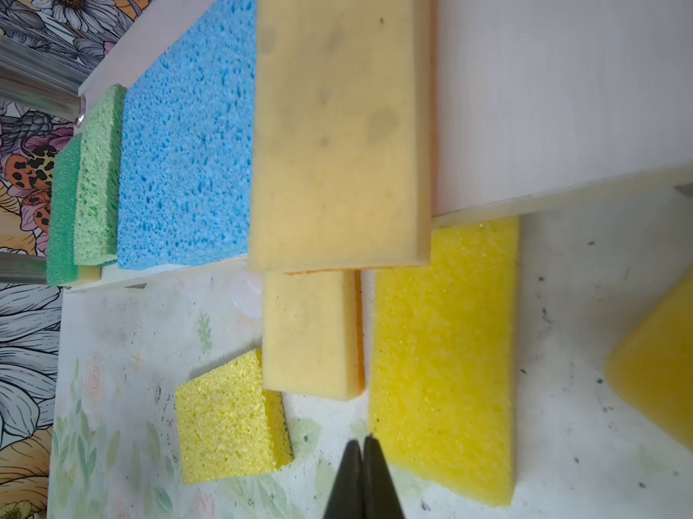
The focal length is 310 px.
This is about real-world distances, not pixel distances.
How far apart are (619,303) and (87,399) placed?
1.984ft

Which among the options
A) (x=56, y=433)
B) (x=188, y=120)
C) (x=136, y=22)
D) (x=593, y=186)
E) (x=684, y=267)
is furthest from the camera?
(x=56, y=433)

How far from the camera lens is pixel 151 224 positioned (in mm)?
194

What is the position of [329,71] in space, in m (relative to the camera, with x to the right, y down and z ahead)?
(-0.005, -0.057, 0.105)

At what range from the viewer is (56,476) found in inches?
19.89

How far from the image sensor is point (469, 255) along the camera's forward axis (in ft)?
0.443

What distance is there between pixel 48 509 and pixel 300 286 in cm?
73.3

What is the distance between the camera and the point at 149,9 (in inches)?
17.33

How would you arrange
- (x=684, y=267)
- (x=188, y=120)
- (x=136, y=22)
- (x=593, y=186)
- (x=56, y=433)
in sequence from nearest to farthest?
(x=593, y=186) < (x=684, y=267) < (x=188, y=120) < (x=136, y=22) < (x=56, y=433)

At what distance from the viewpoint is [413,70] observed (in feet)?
0.291

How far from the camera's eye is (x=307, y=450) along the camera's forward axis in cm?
20.5

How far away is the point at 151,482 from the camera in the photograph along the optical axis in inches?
12.77

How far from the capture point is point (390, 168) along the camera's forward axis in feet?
0.296

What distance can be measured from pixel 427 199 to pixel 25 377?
0.766 m

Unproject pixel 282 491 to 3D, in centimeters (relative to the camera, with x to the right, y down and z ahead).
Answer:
(-4.5, 15.5, 21.5)

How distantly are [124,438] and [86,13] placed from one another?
0.574m

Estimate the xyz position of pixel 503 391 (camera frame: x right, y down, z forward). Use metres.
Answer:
(0.064, 0.051, 0.121)

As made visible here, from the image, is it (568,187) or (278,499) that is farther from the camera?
(278,499)

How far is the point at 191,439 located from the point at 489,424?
0.247 meters

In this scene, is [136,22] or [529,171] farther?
[136,22]

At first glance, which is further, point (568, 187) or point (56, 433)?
point (56, 433)

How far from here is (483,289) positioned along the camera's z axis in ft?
0.427

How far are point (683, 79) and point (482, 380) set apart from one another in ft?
0.345
